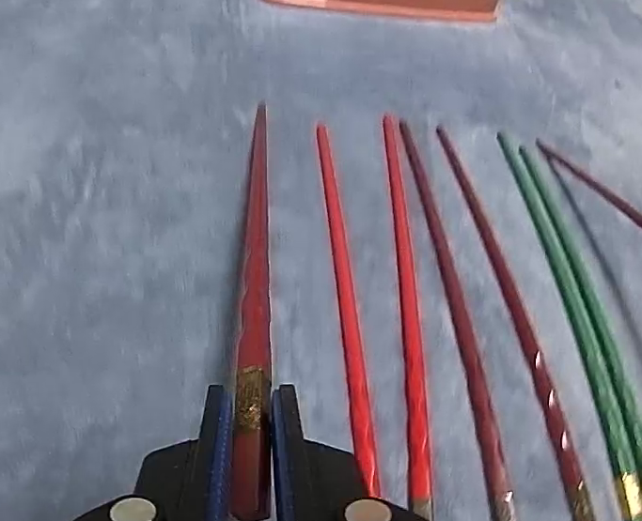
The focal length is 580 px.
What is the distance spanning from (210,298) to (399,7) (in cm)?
26.8

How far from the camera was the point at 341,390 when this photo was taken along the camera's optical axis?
220 mm

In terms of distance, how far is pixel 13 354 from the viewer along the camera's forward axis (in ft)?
0.661

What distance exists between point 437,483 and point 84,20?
0.334 metres

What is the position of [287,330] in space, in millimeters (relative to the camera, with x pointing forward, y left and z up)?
(231, 13, -28)

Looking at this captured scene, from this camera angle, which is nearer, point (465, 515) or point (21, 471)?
point (21, 471)

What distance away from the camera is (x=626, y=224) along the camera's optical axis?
30.5 cm

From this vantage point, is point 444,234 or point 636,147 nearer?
point 444,234

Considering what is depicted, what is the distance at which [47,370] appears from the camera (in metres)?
0.201

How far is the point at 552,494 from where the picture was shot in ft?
0.684

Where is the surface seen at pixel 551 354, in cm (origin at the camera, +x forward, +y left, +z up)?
(24.7, -10.6, -4.2)

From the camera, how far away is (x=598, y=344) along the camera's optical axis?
0.835ft

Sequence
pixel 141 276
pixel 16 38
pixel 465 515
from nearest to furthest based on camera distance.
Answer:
pixel 465 515 → pixel 141 276 → pixel 16 38

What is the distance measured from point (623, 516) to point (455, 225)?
159 mm

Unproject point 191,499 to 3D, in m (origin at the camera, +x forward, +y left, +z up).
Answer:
(0.078, 0.018, -0.035)

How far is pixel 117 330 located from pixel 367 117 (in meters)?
0.178

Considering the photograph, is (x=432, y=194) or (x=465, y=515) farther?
(x=432, y=194)

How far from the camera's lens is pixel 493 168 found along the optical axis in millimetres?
308

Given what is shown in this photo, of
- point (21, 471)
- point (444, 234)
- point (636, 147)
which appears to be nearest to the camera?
point (21, 471)

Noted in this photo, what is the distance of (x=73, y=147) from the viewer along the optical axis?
0.870 ft

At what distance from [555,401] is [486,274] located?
6.8 centimetres

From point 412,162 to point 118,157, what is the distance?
14.9 cm

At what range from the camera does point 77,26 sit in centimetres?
32.3
